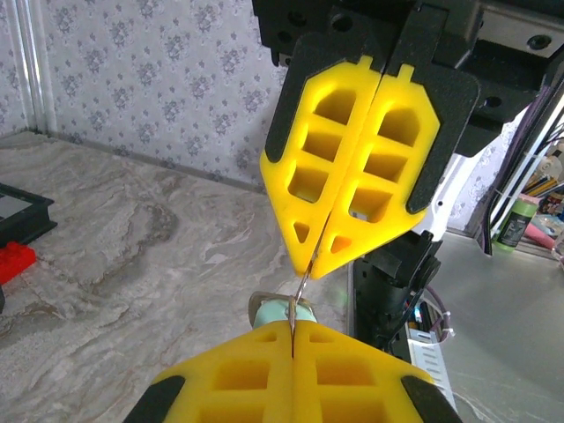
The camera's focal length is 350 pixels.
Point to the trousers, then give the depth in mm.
I'd need a view that shows the trousers, and this one doesn't.
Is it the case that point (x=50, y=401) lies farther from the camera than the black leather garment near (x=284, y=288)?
There isn't a black leather garment in this view.
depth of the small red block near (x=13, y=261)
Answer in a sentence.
The small red block near (x=13, y=261) lies at roughly 409 millimetres from the camera.
